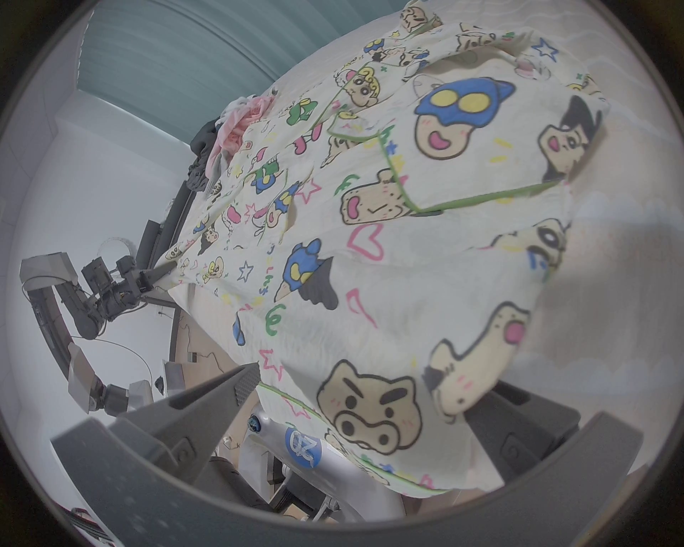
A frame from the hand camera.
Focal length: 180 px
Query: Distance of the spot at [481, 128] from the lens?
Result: About 6.4 cm.
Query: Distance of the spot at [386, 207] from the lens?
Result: About 9.5 cm.
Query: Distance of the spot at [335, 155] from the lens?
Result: About 14.3 cm.
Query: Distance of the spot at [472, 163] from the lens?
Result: About 7.0 cm.
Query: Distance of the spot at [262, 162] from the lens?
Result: About 22.2 cm.
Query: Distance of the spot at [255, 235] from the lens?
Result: About 17.7 cm.
